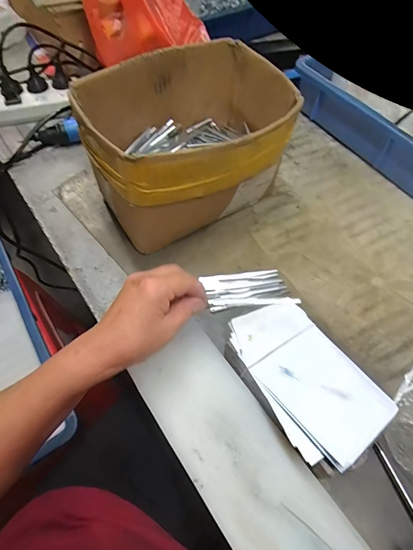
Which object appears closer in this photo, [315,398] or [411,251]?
[315,398]

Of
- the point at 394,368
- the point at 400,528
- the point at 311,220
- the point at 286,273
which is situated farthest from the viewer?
the point at 311,220

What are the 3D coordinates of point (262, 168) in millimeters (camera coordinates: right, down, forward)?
(68, -129, 395)

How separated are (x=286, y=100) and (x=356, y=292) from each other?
0.829 ft

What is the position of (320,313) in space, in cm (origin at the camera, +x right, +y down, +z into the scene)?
(14.1, 4.7, 40.4)

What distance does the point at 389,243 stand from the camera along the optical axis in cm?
46.9

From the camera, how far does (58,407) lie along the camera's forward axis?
0.257 meters

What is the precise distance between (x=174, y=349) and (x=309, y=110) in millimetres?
484

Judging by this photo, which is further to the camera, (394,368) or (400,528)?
(394,368)

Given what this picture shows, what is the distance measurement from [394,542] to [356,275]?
0.279 m

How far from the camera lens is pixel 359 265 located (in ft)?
1.459

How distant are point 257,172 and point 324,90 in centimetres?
26.7

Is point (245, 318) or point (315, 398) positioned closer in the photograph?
point (315, 398)

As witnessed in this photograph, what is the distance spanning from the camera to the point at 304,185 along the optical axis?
20.46 inches

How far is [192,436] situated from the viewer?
31.8 centimetres

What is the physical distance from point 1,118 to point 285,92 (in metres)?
0.453

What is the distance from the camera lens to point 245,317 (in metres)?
0.349

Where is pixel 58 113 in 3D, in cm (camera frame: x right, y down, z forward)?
(-23.7, -25.8, 52.3)

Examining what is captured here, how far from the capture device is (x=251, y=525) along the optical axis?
283mm

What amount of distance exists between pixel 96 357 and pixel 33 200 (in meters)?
0.321

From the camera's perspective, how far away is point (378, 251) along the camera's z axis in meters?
0.458

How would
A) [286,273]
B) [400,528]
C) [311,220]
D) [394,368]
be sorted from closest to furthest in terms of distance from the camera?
[400,528] → [394,368] → [286,273] → [311,220]

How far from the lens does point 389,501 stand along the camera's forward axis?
0.978 feet
